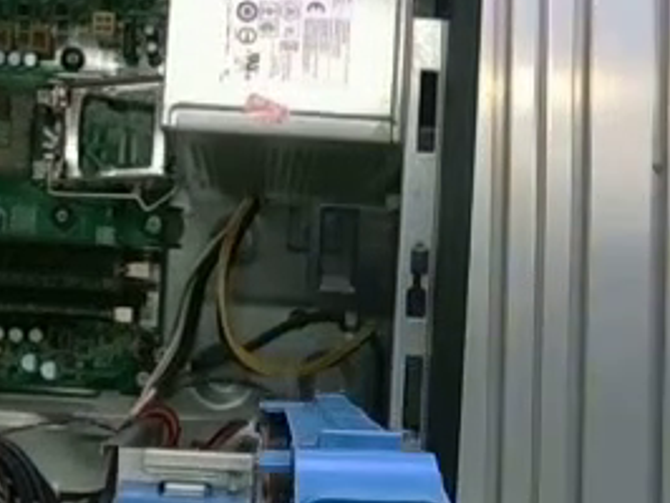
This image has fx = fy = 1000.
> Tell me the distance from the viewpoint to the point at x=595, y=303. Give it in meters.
0.502 meters
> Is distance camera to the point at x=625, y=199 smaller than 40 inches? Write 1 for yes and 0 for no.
1
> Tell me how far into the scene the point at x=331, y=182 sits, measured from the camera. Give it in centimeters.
41.2 centimeters
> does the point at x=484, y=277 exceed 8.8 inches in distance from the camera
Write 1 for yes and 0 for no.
1
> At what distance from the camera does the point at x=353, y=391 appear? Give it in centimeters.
47.0 centimeters
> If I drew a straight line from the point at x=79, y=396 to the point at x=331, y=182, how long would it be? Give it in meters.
0.162 meters
